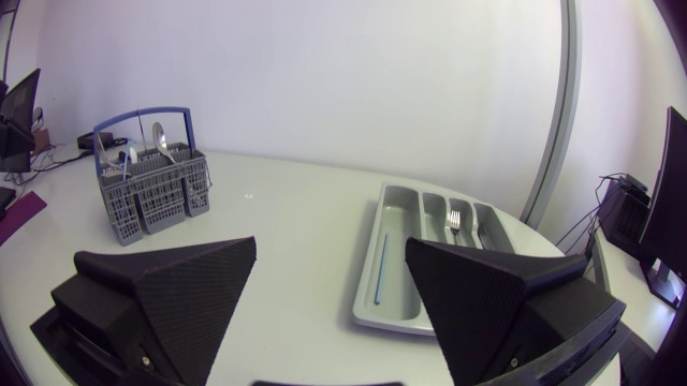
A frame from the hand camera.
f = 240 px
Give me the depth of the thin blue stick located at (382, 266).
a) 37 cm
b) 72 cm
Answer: a
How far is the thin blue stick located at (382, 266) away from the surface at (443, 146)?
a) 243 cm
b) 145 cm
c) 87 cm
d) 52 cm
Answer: d
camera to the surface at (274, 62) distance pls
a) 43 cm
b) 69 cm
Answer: b
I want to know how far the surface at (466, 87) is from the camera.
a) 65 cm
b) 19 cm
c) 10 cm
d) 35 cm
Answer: a
